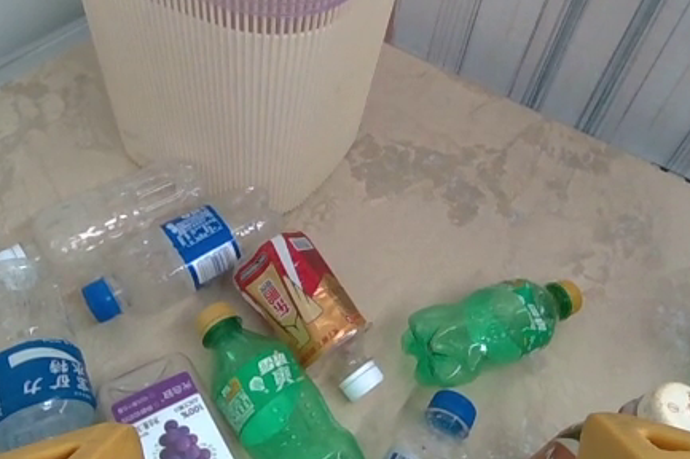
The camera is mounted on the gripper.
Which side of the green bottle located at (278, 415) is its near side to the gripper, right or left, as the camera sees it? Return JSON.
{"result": "right"}
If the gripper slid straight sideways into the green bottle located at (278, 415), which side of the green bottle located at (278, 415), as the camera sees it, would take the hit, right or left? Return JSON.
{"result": "right"}
